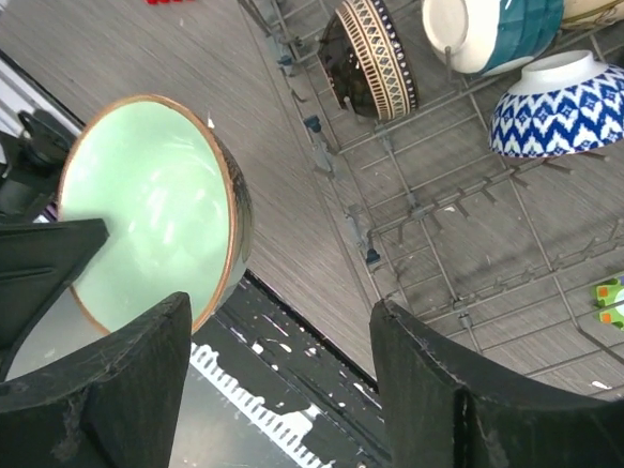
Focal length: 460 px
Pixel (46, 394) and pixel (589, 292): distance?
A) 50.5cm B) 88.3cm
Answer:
A
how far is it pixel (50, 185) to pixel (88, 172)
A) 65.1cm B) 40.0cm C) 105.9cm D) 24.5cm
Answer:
D
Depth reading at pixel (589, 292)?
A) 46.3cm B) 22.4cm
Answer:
A
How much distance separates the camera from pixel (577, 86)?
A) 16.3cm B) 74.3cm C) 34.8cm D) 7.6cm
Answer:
C
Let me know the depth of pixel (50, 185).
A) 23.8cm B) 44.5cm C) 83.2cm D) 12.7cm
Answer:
B
